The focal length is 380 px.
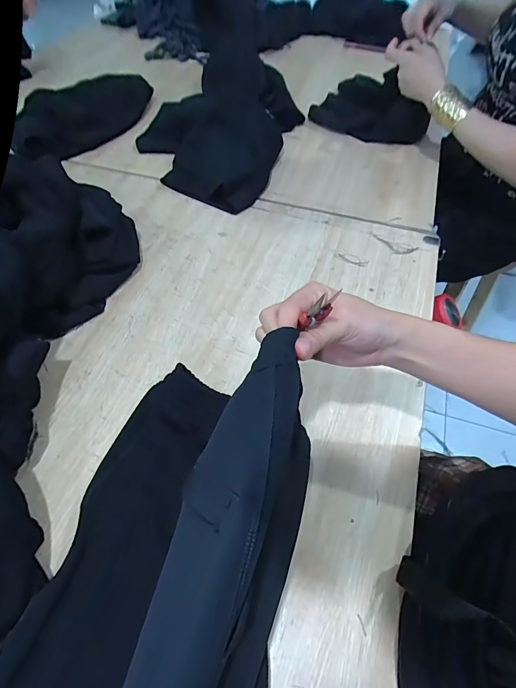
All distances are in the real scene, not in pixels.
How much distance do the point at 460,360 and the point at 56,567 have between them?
0.418m

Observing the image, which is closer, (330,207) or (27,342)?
(27,342)

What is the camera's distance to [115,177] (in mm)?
761

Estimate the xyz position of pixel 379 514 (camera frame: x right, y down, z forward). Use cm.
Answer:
(12.6, 17.6, 39.0)

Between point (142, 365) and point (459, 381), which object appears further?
point (142, 365)

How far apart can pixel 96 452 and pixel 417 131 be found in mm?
861

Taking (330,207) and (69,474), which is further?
(330,207)

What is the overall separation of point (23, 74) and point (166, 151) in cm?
67.7

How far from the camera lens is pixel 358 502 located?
1.301 feet

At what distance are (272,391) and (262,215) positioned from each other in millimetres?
501

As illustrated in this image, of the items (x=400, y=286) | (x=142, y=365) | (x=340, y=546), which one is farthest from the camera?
(x=400, y=286)

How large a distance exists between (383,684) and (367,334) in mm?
292

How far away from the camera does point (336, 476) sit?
410 millimetres

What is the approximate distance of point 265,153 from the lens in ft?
2.548

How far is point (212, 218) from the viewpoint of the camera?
67.8cm

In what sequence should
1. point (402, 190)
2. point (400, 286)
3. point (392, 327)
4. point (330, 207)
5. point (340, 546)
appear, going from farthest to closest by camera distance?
point (402, 190)
point (330, 207)
point (400, 286)
point (340, 546)
point (392, 327)

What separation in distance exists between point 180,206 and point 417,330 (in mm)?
529

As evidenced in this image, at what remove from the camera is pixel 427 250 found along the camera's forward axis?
24.31 inches

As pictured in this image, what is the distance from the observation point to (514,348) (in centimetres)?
33.5

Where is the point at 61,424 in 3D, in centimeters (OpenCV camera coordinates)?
(-23.3, 9.5, 44.5)

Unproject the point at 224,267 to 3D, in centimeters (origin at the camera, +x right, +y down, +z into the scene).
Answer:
(-5.4, -12.2, 60.3)

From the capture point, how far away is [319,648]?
328mm

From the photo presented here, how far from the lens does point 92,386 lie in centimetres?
47.3
